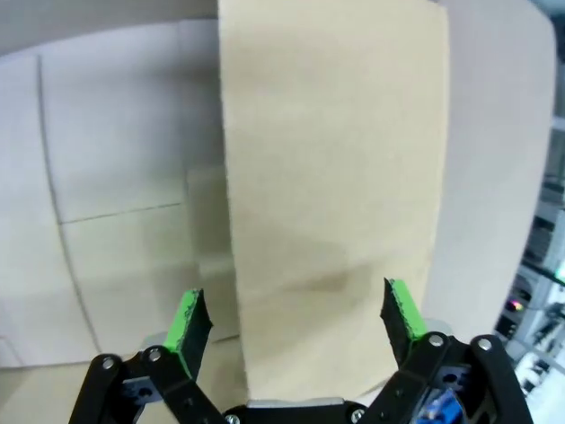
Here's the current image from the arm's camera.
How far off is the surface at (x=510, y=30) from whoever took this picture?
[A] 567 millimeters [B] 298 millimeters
[B]
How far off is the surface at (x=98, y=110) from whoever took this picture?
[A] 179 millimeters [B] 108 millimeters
[A]
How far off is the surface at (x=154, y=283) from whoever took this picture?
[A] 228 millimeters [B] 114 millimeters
[A]
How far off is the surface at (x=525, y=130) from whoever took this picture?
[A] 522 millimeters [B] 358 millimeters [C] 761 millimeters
[B]
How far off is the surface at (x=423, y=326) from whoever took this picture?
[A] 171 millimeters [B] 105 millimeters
[B]
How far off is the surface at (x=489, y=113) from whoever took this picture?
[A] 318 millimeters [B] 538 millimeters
[A]
